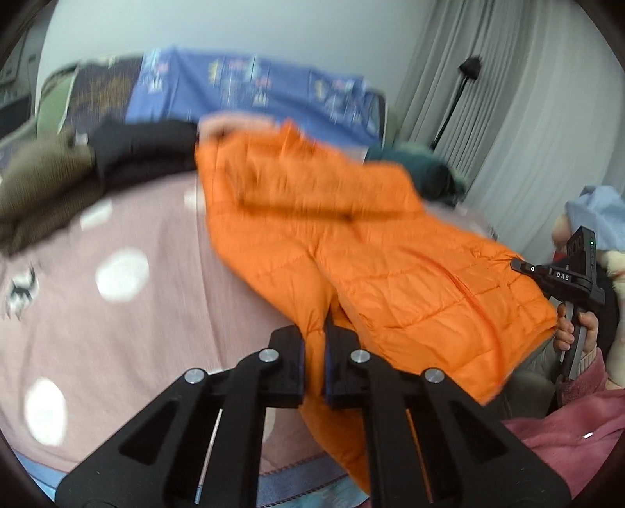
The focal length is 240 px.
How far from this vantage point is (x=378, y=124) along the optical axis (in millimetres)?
1372

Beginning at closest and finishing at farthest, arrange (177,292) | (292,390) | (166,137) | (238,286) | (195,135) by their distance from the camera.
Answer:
(292,390) → (177,292) → (238,286) → (166,137) → (195,135)

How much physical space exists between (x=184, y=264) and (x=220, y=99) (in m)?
1.086

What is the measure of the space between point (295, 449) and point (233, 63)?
55.60 inches

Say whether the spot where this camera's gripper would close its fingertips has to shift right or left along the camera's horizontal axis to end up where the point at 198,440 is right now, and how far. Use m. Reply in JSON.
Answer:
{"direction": "left", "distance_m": 0.033}

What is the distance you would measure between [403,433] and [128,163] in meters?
0.459

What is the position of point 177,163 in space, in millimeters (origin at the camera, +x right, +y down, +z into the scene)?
(-247, -158, 371)

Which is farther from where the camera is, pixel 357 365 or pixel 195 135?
pixel 195 135

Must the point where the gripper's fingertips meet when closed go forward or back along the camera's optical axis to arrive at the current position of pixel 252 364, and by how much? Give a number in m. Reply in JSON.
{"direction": "back", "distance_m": 0.056}

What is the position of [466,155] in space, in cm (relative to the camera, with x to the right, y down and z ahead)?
(92.4, -56.6, 114.4)

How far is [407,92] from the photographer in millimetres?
1472

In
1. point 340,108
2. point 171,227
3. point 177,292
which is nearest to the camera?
point 177,292

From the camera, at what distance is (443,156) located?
1306 millimetres

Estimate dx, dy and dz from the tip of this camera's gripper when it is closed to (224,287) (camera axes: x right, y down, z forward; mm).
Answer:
(-89, 3, 103)

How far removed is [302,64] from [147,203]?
1355 mm

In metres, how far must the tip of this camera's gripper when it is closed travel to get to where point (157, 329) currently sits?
0.147

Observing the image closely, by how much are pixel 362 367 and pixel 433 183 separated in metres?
0.643

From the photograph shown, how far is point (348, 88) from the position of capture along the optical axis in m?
1.197

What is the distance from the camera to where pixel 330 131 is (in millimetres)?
1244

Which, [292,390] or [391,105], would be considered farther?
[391,105]

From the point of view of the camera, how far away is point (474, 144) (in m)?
1.083

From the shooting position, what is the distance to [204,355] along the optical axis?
17.0 cm

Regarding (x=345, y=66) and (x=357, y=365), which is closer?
(x=357, y=365)

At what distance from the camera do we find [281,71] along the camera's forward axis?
3.397ft

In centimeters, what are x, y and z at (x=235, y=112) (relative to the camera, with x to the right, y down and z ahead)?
(-37.8, -68.0, 101.0)

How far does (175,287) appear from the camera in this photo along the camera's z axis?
21.4 cm

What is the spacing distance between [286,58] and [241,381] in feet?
5.098
